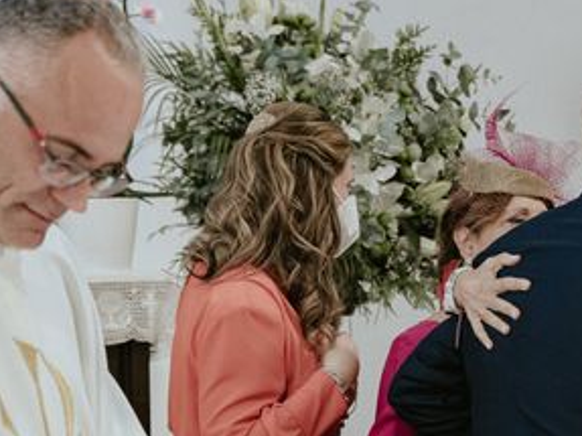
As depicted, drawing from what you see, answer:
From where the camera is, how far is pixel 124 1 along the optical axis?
4856 millimetres

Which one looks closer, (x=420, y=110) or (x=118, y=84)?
(x=118, y=84)

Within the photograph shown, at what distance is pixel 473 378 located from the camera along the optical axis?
10.0 feet

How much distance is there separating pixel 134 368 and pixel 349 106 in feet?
5.71

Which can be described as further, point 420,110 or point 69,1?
point 420,110

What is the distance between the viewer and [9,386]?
8.13 feet

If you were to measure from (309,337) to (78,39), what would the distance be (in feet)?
5.30

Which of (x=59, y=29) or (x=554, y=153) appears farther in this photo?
(x=554, y=153)

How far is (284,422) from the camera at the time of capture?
354 cm

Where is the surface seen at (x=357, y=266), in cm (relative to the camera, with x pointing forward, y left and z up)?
(401, -16, -12)

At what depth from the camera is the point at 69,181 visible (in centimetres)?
223

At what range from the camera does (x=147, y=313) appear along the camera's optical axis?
529 cm

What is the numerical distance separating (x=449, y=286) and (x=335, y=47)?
1075 mm

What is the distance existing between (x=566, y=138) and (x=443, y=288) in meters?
3.19

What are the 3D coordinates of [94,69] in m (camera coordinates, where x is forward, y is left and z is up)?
(2.23, 0.26, 0.20)

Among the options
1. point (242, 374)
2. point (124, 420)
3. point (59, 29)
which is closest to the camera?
point (59, 29)

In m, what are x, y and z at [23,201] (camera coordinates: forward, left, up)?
(2.31, 0.37, 0.02)

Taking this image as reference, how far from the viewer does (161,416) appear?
271 inches

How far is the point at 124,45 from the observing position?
2277 mm

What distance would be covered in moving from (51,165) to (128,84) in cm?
16

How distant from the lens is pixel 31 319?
2601 mm

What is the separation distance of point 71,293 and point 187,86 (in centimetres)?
138

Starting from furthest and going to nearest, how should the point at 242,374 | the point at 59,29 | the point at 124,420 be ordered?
1. the point at 242,374
2. the point at 124,420
3. the point at 59,29
